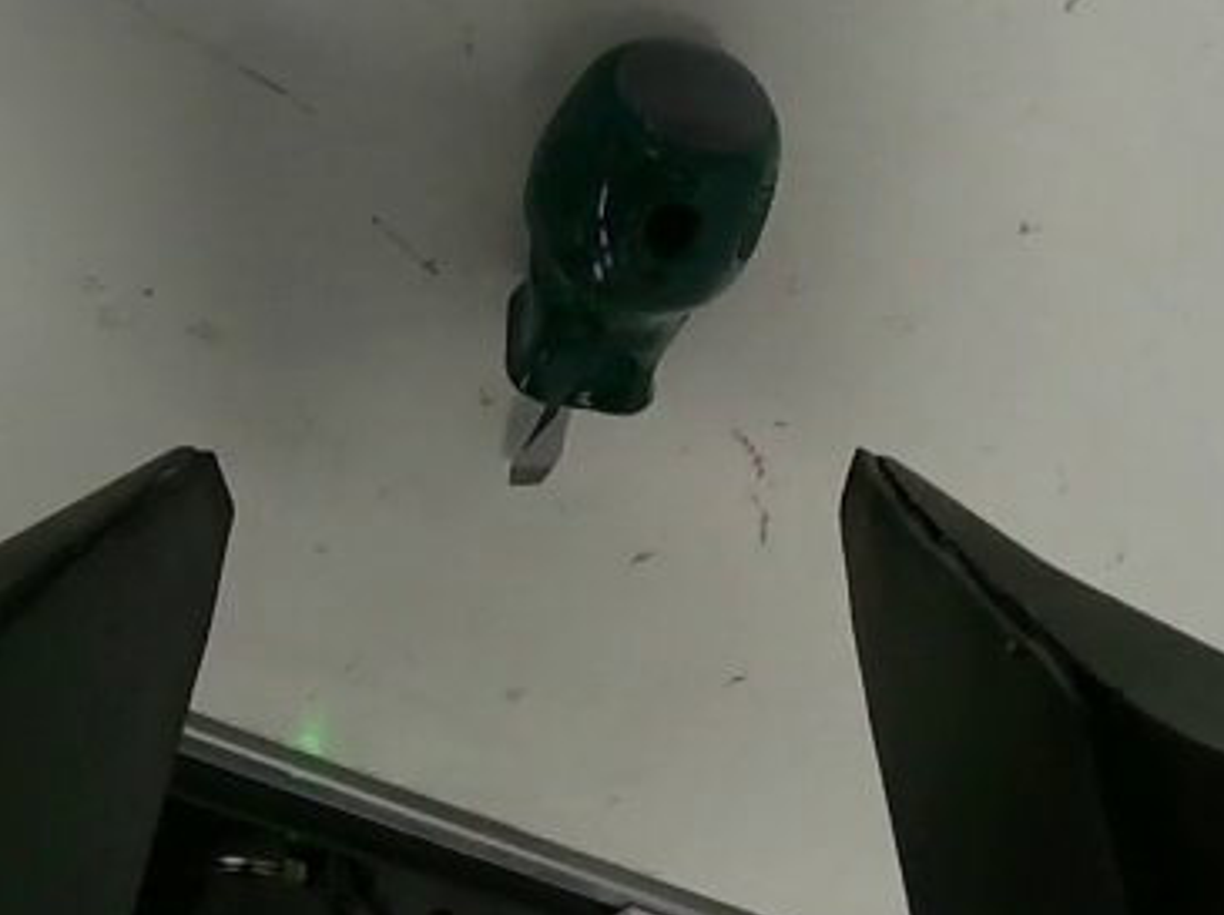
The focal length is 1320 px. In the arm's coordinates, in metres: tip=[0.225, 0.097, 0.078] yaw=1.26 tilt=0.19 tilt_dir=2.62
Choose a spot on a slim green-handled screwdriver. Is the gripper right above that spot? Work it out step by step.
Slim green-handled screwdriver: pixel (658, 159)
Where the gripper would land: (531, 236)
Offset right in the image: about 0.018 m
Offset up in the image: about 0.017 m
Image right, in the arm's axes = (cos(yaw), sin(yaw)) = (cos(1.26), sin(1.26)) = (0.306, 0.952)
Image up, in the arm's axes = (-sin(yaw), cos(yaw)) = (-0.952, 0.306)
Move = offset right * image right + offset up * image up = 0.018 * (0.306, 0.952) + 0.017 * (-0.952, 0.306) = (-0.011, 0.022) m
New position = tip + move = (0.225, 0.097) + (-0.011, 0.022) = (0.214, 0.119) m
Distance to move = sqrt((-0.011)^2 + 0.022^2) = 0.025 m
Lined up (within 0.02 m)? 0.025 >= 0.02, so no
